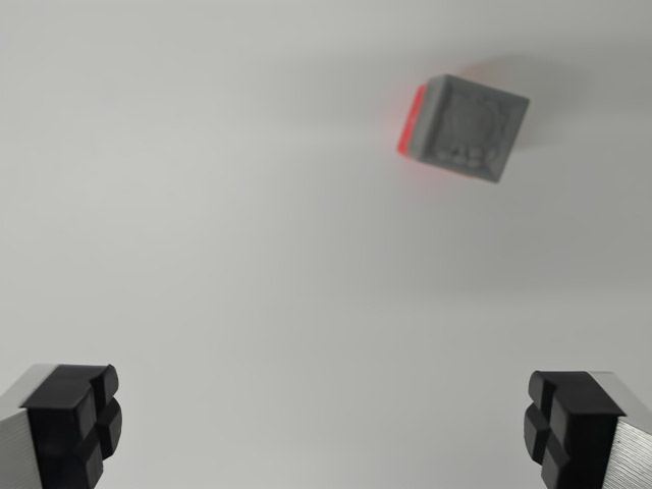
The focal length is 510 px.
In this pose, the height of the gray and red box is 4.2in.
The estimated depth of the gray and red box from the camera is 12.6in.
